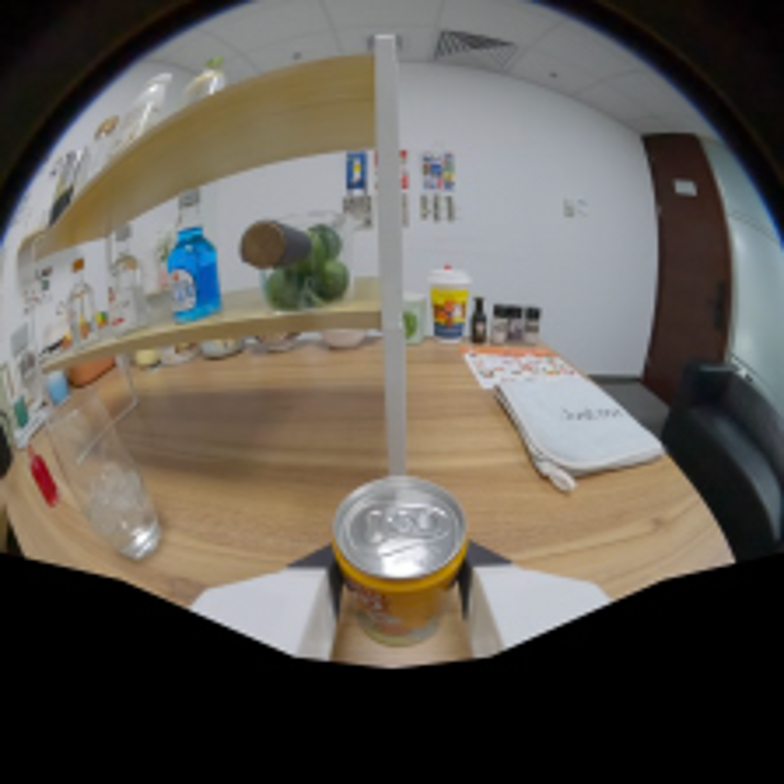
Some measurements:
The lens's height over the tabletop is 19.0 centimeters.
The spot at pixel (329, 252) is 19.1 centimeters above the tabletop.
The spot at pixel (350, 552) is 9.5 centimeters above the tabletop.
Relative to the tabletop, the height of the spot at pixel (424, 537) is 9.3 centimeters.
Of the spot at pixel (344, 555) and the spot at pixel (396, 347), the spot at pixel (396, 347) is higher.
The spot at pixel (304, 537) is 0.0 centimeters above the tabletop.
